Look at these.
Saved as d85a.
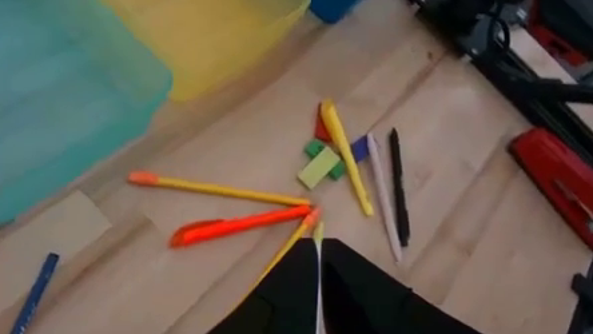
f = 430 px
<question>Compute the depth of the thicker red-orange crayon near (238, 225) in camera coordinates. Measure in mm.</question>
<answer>388 mm.</answer>
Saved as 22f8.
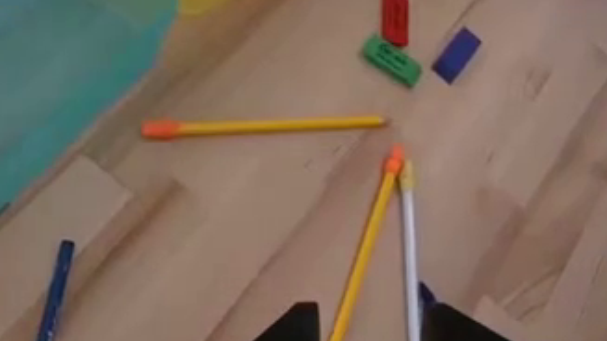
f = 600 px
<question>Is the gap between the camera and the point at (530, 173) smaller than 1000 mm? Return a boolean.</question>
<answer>True</answer>
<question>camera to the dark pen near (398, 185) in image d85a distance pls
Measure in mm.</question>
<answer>491 mm.</answer>
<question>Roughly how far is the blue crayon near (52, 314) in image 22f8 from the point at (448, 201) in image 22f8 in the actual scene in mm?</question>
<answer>280 mm.</answer>
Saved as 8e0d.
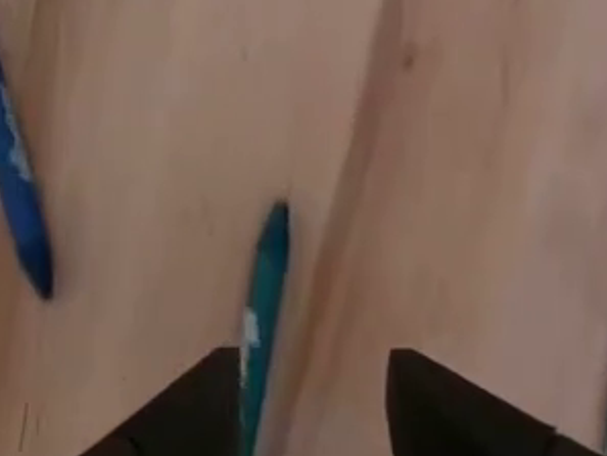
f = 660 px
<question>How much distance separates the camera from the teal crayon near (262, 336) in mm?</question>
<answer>158 mm.</answer>
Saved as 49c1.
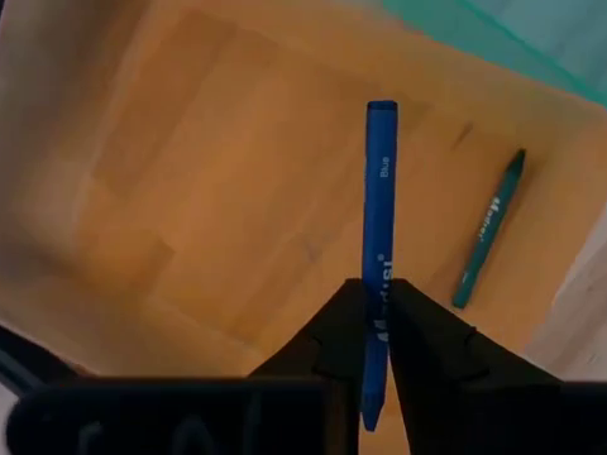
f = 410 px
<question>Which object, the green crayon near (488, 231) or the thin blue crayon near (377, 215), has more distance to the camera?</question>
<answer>The green crayon.</answer>
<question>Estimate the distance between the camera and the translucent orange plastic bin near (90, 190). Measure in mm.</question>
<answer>256 mm.</answer>
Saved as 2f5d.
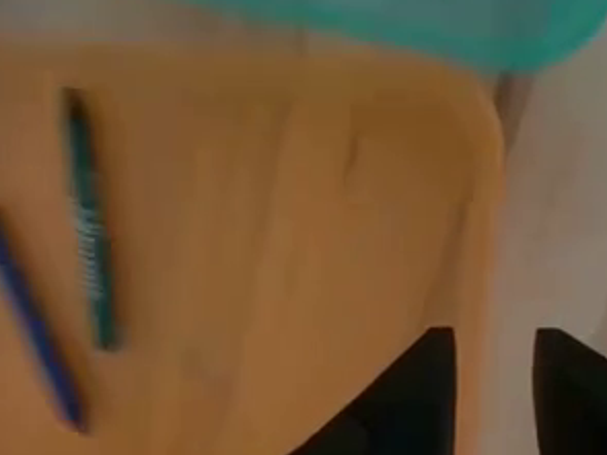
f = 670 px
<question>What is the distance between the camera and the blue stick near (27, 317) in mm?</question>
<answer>250 mm.</answer>
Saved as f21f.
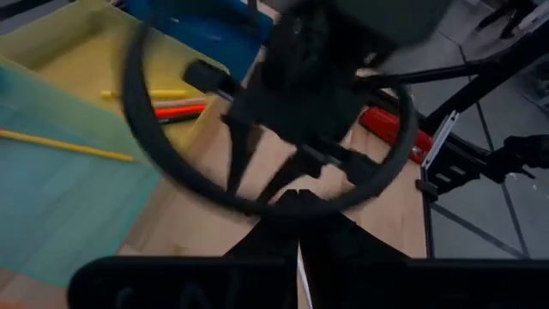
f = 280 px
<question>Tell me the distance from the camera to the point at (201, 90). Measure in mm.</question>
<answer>223 mm.</answer>
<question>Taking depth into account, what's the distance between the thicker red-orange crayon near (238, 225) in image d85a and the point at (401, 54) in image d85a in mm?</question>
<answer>358 mm.</answer>
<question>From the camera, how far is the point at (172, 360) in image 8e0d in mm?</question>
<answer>158 mm.</answer>
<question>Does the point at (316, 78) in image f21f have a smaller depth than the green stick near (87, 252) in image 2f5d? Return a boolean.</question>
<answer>True</answer>
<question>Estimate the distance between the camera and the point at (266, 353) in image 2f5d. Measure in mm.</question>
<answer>231 mm.</answer>
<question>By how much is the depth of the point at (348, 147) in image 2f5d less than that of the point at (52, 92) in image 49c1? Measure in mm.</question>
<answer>42 mm.</answer>
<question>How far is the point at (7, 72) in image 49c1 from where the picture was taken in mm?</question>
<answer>232 mm.</answer>
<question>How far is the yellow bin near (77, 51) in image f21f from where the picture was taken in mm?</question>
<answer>445 mm.</answer>
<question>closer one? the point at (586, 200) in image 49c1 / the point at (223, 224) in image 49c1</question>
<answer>The point at (586, 200) in image 49c1.</answer>
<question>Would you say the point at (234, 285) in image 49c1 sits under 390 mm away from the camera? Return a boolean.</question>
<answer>True</answer>
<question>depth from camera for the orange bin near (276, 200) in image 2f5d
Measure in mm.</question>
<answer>217 mm.</answer>
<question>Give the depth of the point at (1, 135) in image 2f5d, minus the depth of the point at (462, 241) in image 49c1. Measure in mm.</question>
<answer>33 mm.</answer>
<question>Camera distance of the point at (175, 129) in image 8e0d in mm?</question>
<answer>158 mm.</answer>
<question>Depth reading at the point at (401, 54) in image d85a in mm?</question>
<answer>605 mm.</answer>
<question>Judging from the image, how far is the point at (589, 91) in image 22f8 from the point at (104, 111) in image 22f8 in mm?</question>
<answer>401 mm.</answer>
